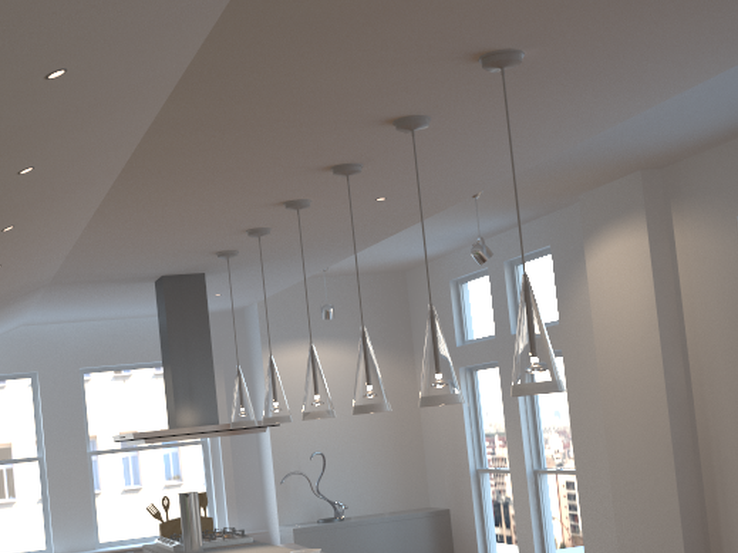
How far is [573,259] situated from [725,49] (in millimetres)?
4044

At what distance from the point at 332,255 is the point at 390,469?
10.5 feet

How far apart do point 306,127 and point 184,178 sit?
816 millimetres

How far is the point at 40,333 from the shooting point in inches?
398

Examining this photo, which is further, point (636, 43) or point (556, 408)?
point (556, 408)

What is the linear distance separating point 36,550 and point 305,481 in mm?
2230

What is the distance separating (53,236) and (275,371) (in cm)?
134

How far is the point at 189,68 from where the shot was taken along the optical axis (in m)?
3.51

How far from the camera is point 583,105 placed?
176 inches

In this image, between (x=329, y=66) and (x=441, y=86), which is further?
(x=441, y=86)

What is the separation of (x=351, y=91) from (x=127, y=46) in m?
1.09

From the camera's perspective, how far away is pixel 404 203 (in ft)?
20.1

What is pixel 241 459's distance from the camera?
1040cm

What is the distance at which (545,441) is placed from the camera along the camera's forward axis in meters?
8.66

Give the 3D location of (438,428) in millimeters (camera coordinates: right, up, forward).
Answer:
(561, -1228, 10137)

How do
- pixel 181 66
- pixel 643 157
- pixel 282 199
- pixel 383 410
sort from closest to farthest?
1. pixel 181 66
2. pixel 383 410
3. pixel 282 199
4. pixel 643 157

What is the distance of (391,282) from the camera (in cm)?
1057

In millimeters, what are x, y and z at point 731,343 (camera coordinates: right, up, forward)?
(1834, -341, 6438)

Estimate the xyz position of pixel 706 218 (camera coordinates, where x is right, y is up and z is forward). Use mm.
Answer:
(1736, 297, 6597)

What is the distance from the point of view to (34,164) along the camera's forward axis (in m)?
3.85

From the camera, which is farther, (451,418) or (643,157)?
(451,418)

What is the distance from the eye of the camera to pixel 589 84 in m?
4.17

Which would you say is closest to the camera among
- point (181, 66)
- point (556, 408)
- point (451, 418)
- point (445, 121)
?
point (181, 66)
